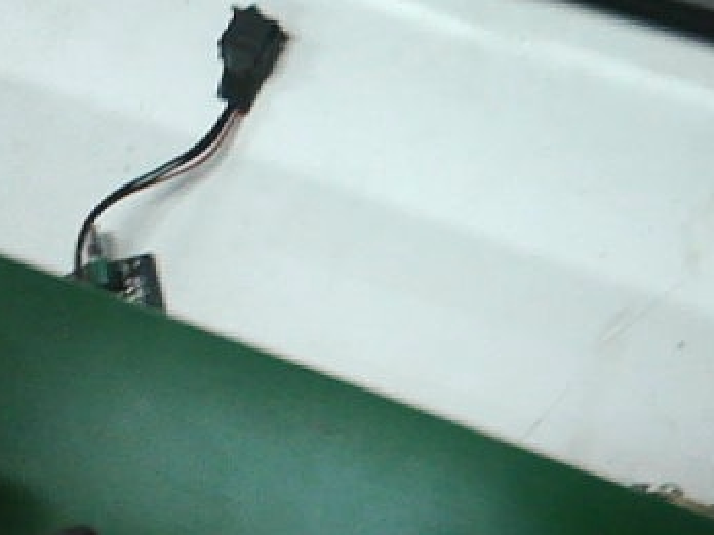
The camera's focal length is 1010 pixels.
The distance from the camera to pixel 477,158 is 39.2cm.
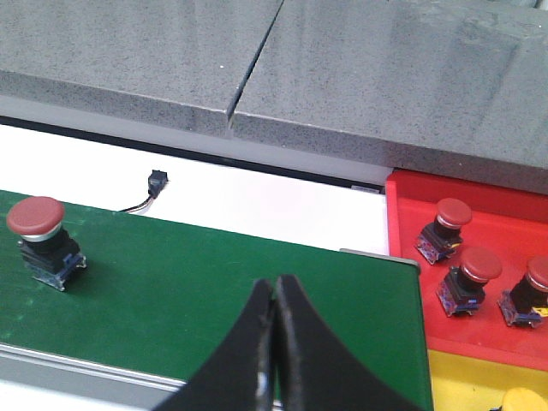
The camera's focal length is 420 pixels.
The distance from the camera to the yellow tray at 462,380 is 39.6cm.
